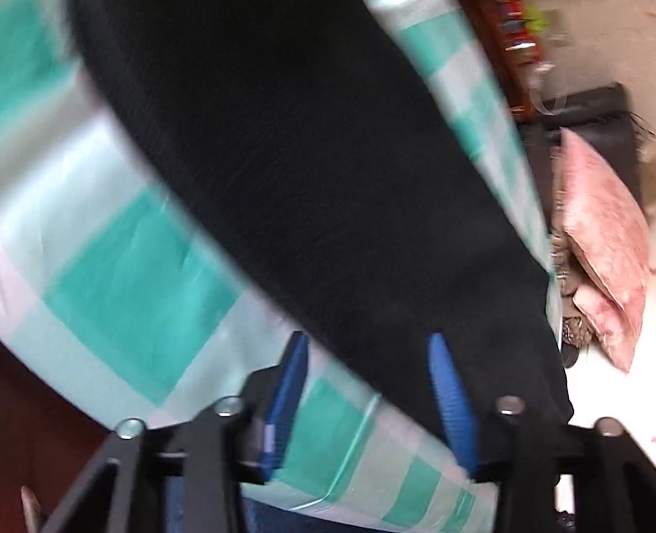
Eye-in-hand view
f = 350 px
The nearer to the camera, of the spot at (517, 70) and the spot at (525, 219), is the spot at (525, 219).
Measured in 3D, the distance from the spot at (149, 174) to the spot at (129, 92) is 0.035 m.
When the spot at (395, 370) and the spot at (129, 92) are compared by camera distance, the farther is the spot at (395, 370).
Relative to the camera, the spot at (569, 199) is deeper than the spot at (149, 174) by 0.676 m.
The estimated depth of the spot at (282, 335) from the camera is 0.155 m.
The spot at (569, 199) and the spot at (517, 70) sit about 0.477 m from each other.
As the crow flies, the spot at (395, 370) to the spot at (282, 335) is 0.087 m.
